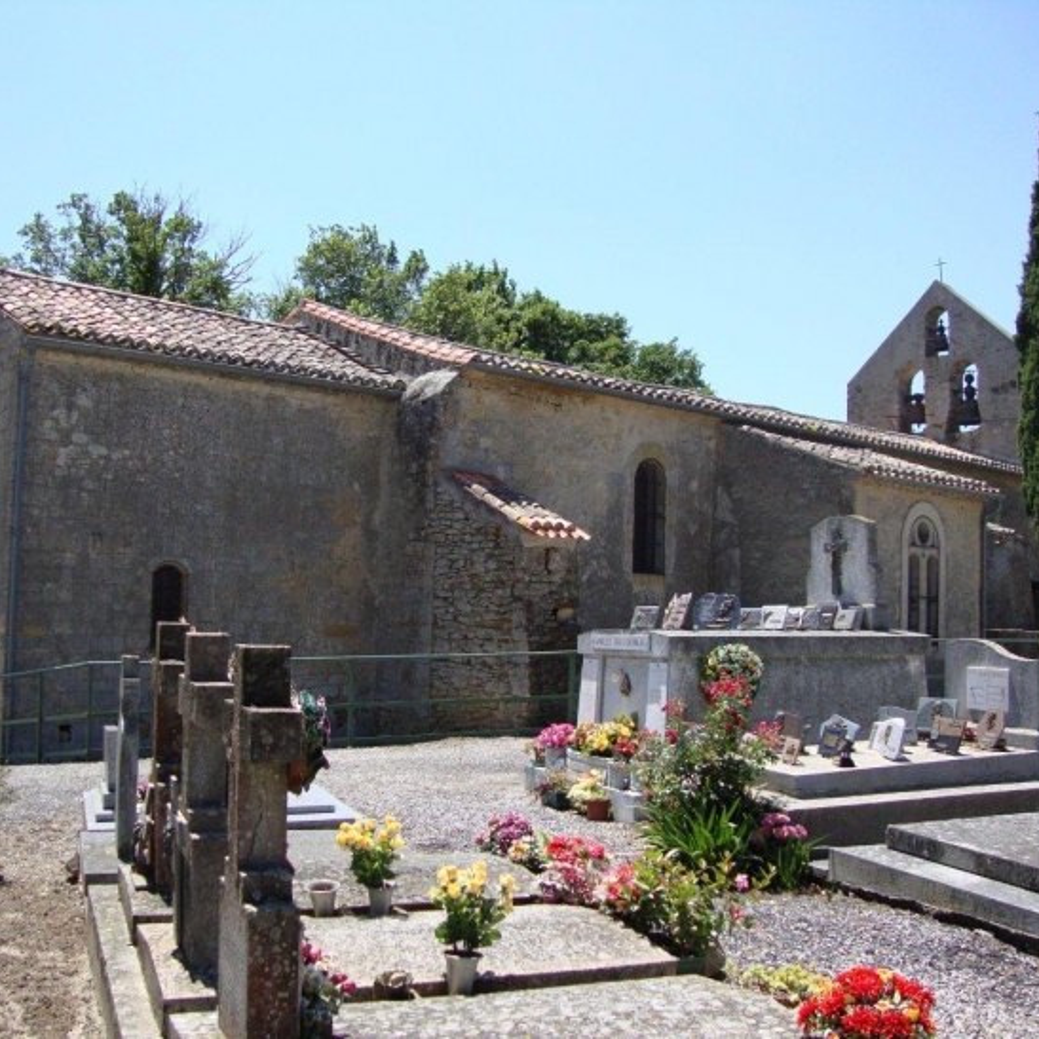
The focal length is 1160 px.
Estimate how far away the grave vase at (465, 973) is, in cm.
492.2
